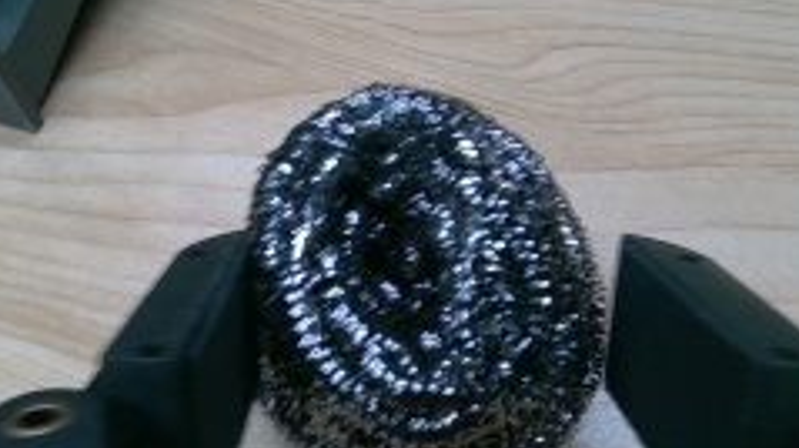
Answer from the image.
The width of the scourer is 51 mm.
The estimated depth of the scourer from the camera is 88 mm.
